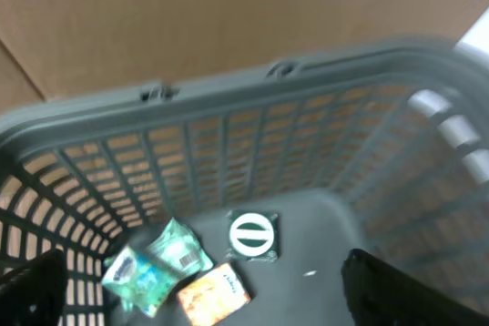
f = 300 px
**Question:** Does the teal packet seen at column 137, row 280 fit in 100 millimetres of space side to side? Return a boolean.
**Answer:** true

**Question:** What distance is the printed barcode seen at column 191, row 257 from the camera at?
**Answer:** 385 millimetres

**Question:** Based on this photo, what's the distance between the teal packet seen at column 137, row 280 and the printed barcode seen at column 191, row 257?
**Answer:** 77 millimetres

**Question:** Depth reading at the teal packet seen at column 137, row 280?
**Answer:** 342 millimetres

